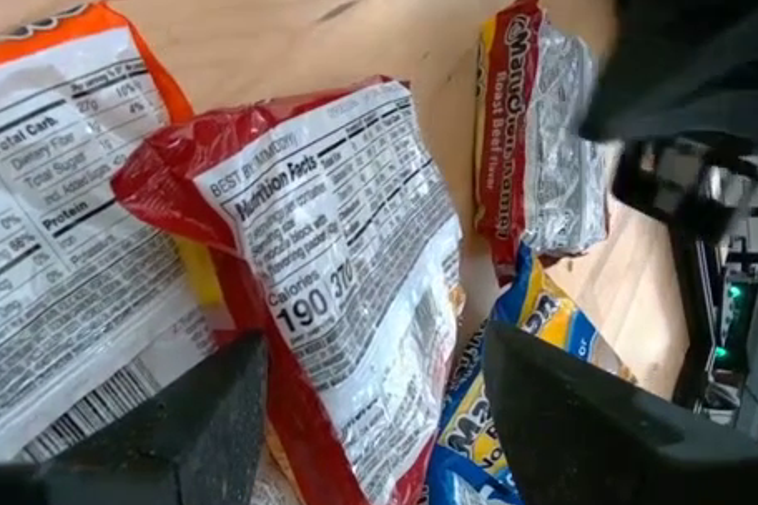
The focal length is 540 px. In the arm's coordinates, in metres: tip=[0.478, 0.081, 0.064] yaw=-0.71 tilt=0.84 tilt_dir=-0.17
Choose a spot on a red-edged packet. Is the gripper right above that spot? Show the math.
Red-edged packet: at (338, 284)
Where the gripper would land: (314, 353)
Gap right in the picture ≈ 0.010 m
Gap up in the picture ≈ 0.015 m
Picture right, in the arm's axes = (cos(yaw), sin(yaw)) = (cos(-0.71), sin(-0.71)) = (0.758, -0.652)
Picture up, in the arm's axes = (-sin(yaw), cos(yaw)) = (0.652, 0.758)
Move = gap right * picture right + gap up * picture up = 0.010 * (0.758, -0.652) + 0.015 * (0.652, 0.758) = (0.017, 0.005) m
Target = tip + move = (0.478, 0.081) + (0.017, 0.005) = (0.495, 0.086) m
Length of the move = sqrt(0.017^2 + 0.005^2) = 0.018 m
Lined up (within 0.02 m)? 0.018 < 0.02, so yes
